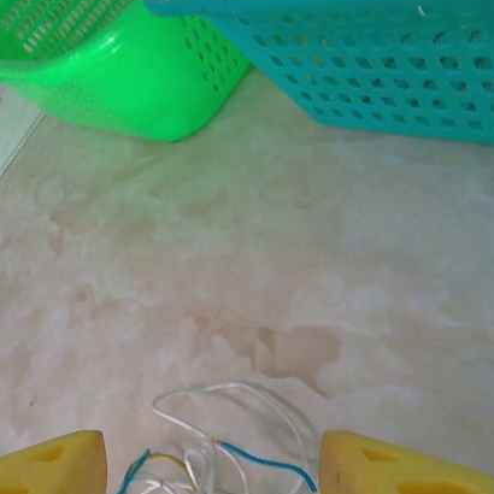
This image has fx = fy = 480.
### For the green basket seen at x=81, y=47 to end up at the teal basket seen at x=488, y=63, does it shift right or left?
Right.

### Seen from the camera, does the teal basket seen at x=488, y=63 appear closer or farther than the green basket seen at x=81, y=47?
Closer.

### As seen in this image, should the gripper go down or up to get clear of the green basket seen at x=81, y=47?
Down.

